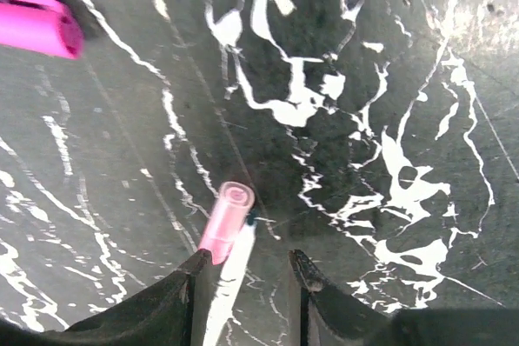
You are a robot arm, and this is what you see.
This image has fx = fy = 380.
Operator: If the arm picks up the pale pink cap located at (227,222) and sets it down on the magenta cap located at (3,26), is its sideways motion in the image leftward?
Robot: yes
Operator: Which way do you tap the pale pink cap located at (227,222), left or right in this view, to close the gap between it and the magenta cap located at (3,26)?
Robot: left
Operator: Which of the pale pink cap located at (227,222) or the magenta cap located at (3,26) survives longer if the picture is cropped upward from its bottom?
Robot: the magenta cap
